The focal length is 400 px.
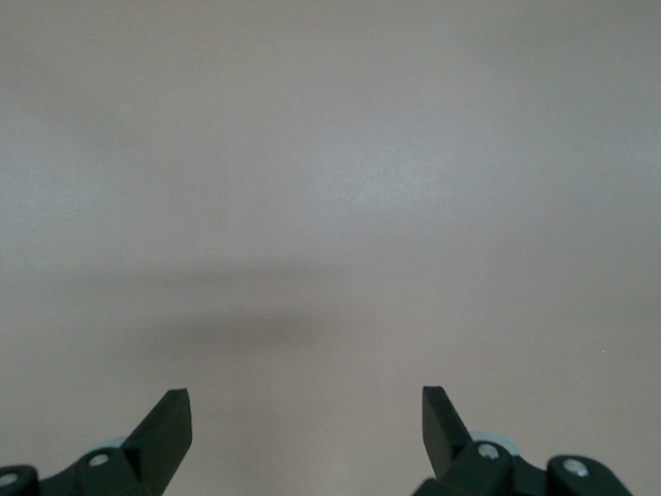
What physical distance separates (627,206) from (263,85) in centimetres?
57.8

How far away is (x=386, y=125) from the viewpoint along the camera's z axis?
1.938ft

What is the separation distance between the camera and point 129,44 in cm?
57.6

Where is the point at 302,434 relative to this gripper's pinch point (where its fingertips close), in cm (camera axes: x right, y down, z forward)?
(-3.8, 23.1, 46.1)

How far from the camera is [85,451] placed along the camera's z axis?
0.62 m

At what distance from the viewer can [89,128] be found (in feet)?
1.92

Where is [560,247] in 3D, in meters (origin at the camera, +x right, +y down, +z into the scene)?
(0.348, -0.003, 0.608)

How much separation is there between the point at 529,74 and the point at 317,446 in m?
0.65

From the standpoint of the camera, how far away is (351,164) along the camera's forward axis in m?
0.59

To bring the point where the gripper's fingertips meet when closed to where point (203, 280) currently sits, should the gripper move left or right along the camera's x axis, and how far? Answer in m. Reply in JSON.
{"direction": "left", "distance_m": 0.185}

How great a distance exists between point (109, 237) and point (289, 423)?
0.40m

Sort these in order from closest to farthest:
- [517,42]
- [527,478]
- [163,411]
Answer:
[527,478] → [163,411] → [517,42]

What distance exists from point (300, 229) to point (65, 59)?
421mm

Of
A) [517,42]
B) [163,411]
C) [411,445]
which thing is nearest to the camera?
[163,411]

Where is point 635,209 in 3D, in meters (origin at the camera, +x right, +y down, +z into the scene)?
(0.462, -0.062, 0.604)

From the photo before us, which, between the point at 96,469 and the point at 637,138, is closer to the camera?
the point at 96,469

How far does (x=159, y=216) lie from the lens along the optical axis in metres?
0.60

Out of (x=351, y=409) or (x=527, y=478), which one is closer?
(x=527, y=478)

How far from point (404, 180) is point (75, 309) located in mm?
535

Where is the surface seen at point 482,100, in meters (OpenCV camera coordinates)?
(0.222, -0.221, 0.590)

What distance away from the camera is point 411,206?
600 mm

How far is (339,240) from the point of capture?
0.60 meters

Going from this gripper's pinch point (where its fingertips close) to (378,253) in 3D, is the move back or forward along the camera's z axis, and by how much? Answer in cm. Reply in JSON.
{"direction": "forward", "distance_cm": 44.1}

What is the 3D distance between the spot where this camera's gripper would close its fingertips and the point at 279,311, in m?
0.45

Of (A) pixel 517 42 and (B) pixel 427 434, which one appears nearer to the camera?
(B) pixel 427 434

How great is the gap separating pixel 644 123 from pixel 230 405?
762 mm

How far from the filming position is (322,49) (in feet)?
1.90
